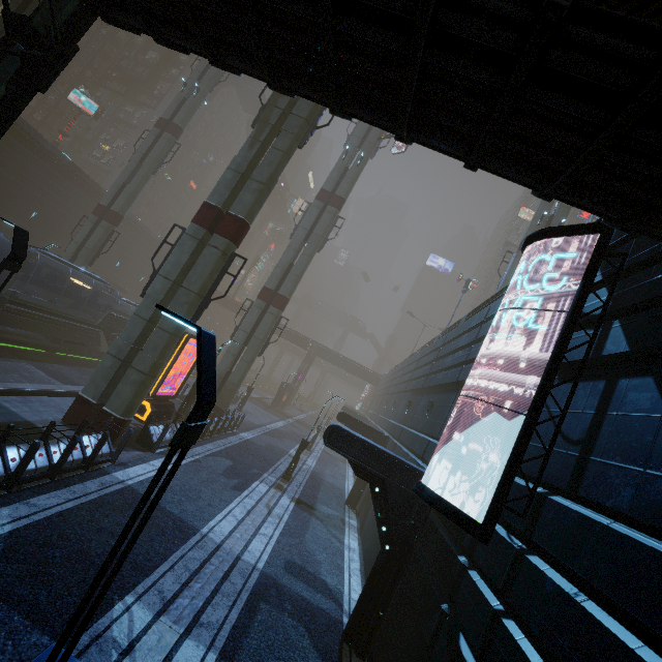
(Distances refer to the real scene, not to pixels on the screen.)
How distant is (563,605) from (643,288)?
4839 millimetres

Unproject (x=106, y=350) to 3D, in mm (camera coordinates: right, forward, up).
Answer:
(-17173, 25266, -1461)

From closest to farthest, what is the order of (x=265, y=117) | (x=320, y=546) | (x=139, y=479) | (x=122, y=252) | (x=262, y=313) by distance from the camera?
(x=139, y=479)
(x=320, y=546)
(x=265, y=117)
(x=262, y=313)
(x=122, y=252)

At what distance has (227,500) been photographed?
13.2 m

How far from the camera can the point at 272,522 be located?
13344 millimetres

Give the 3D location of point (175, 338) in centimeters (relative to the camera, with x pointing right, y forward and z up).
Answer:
(-612, 1302, -31)

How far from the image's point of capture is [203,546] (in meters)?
9.70

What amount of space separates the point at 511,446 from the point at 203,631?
7.74 meters

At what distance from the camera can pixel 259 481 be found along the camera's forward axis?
55.4 feet

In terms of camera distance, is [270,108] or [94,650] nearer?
[94,650]

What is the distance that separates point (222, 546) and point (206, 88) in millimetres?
33901

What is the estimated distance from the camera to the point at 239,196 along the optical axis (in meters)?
13.9

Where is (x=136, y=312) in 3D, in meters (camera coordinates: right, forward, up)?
(-7.72, 13.10, 0.72)

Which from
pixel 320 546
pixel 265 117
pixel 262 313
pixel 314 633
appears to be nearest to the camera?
pixel 314 633

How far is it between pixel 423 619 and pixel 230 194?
1510 cm

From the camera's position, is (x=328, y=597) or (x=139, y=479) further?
(x=139, y=479)

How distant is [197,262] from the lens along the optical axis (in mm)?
13367

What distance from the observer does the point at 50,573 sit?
6.52 metres

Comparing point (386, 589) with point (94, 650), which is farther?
point (386, 589)

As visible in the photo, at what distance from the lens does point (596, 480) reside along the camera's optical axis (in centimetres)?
474

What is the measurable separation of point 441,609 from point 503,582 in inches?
79.8

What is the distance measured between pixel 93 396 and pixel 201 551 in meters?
7.13

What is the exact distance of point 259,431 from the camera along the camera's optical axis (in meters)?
27.6
